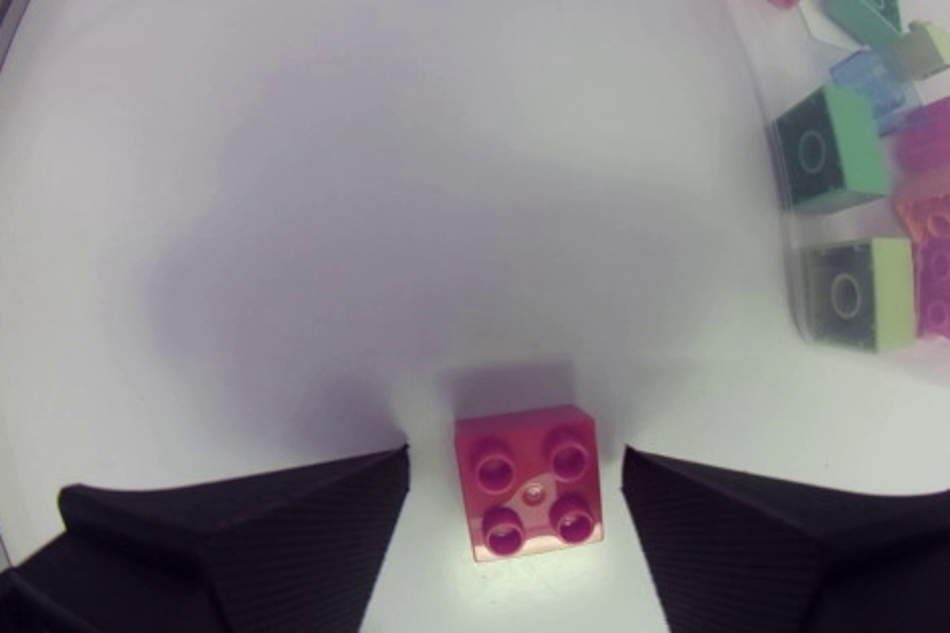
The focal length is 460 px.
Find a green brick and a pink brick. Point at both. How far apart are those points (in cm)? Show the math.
Green brick: at (856, 23), depth ≈ 12.0 cm
Pink brick: at (524, 451), depth ≈ 9.8 cm
Offset across the image ≈ 21.3 cm
Depth offset = 12.0 − 9.8 = 2.2 cm
Distance = √(offset across the image² + depth offset²) = √(21.3² + 2.2²) = 21.4 cm
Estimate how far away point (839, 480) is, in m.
0.14
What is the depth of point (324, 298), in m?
0.11
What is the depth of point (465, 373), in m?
0.11
